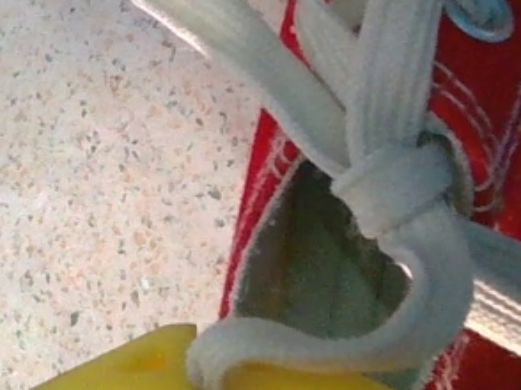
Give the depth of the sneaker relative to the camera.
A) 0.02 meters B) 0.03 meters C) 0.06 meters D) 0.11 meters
D
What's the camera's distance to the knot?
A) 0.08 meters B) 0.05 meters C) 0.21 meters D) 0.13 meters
A
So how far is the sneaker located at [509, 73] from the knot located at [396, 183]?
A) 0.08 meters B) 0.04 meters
B
